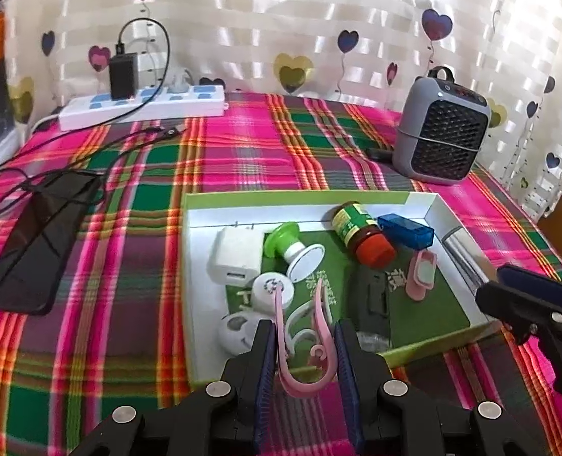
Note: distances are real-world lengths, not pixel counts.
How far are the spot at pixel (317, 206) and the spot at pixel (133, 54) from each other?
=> 13.6 inches
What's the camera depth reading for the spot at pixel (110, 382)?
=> 5.9 inches
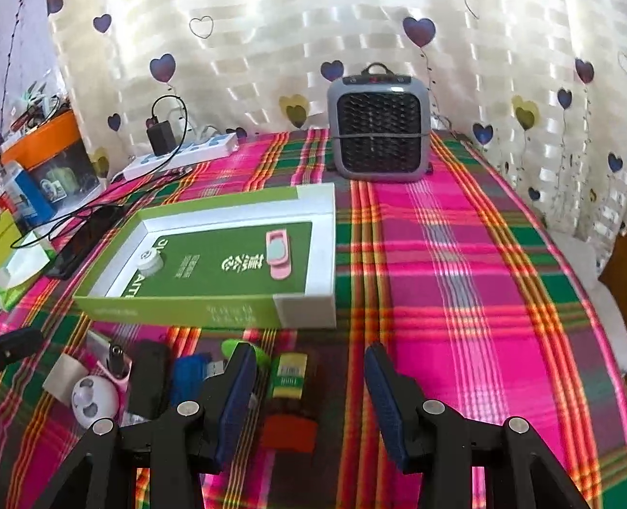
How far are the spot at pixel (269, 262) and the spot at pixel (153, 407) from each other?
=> 5.4 inches
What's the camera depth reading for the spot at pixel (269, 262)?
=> 9.2 inches
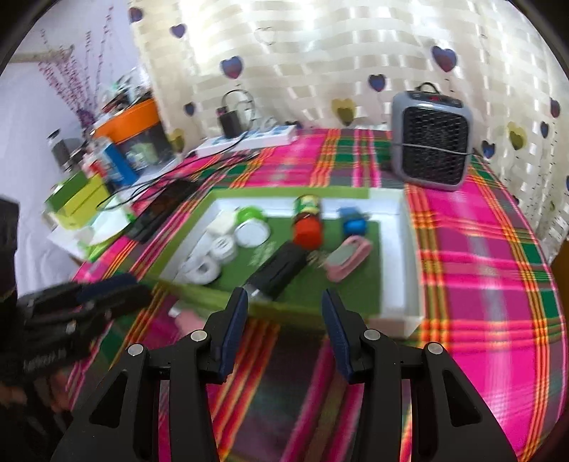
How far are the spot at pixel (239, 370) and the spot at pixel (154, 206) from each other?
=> 12.9 inches
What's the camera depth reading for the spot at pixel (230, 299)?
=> 4.1 inches
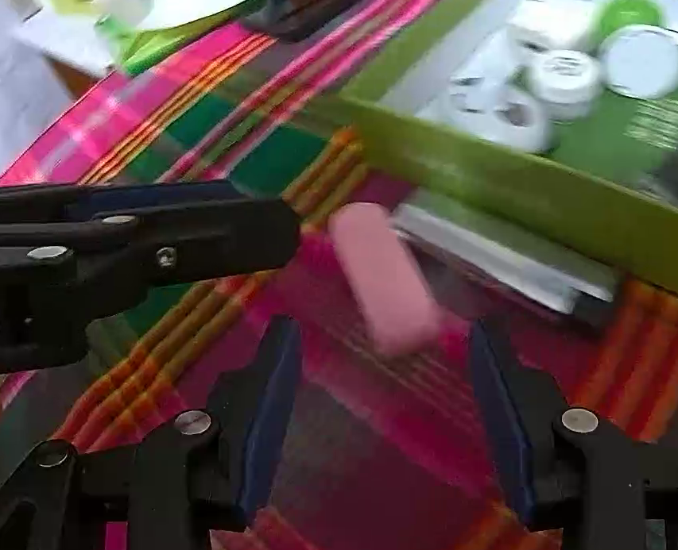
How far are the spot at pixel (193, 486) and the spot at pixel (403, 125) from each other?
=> 4.7 inches
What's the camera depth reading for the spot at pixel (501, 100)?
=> 5.9 inches
